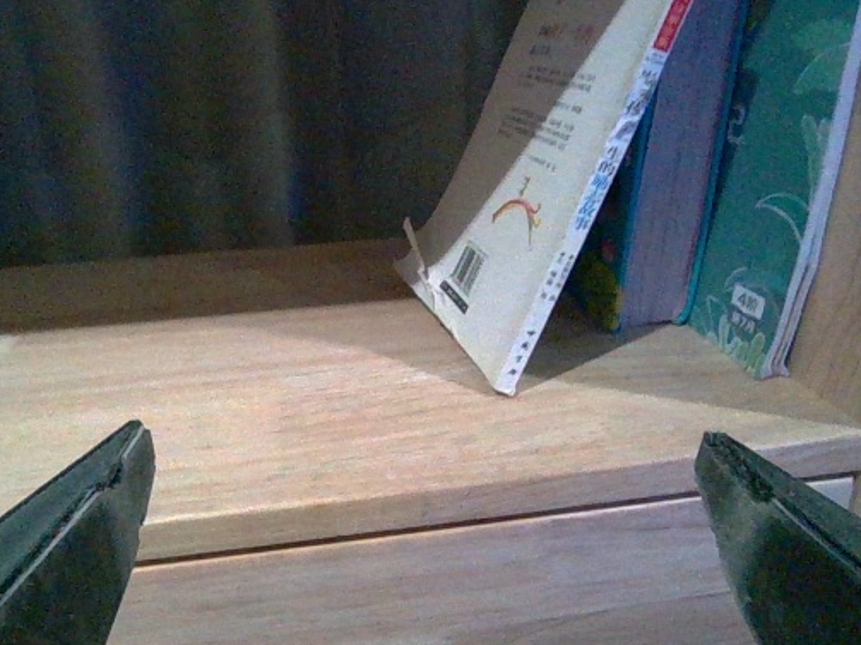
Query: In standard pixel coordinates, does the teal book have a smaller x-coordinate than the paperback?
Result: no
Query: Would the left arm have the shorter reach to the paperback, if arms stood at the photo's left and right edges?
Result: no
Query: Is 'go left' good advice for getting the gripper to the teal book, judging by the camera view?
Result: no
